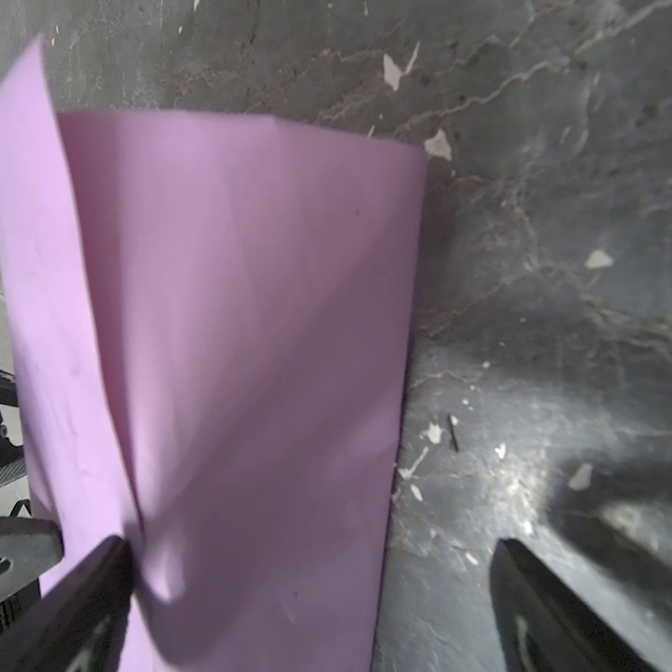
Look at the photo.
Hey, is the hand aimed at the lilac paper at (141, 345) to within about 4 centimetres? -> No
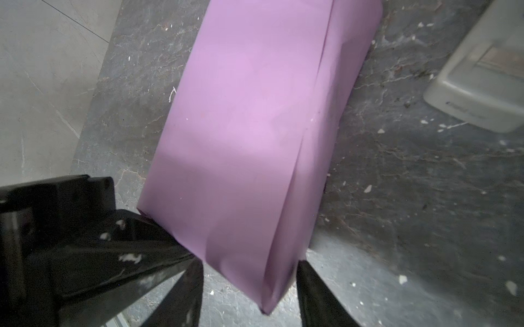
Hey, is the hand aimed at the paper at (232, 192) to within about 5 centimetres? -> Yes
